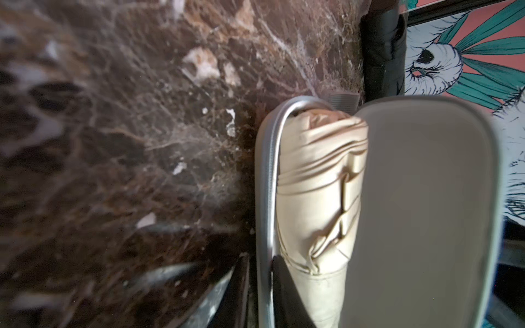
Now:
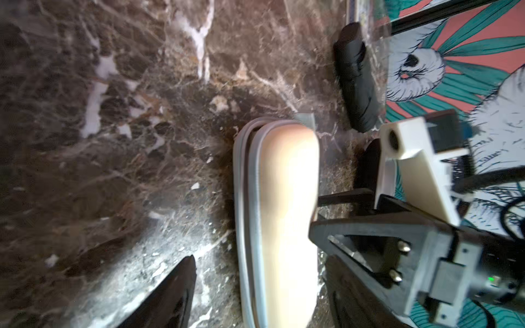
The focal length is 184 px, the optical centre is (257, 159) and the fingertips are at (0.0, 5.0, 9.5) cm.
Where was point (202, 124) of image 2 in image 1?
[165, 99]
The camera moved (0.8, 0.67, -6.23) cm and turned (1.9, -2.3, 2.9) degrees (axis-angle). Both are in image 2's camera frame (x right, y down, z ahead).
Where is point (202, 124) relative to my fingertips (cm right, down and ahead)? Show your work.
Match in image 1: (165, 99)
Lens distortion: small
Without the rotation = (165, 99) rotated by (-1.9, 2.3, -2.9) degrees = (172, 111)
Parallax in x = 172 - 202 = -30 px
Pixels from centre = 172 - 257 = -85 px
Depth = (focal length × move right - pixels from centre × move ahead) / parallax = (184 × 0.8 - (-85) × (-6.23)) / (-30) = (147.2 - 529.55) / (-30) = -382.35 / (-30) = 12.7 cm
Right of the camera ≈ -3.8 cm
Down from the camera ≈ -2.2 cm
From the fingertips = (right, down, depth) - fingertips = (-3.8, -2.2, 12.7) - (0.0, 5.0, 9.5) = (-3.8, -7.2, 3.2) cm
If I closed now, would that point be between the fingertips? no
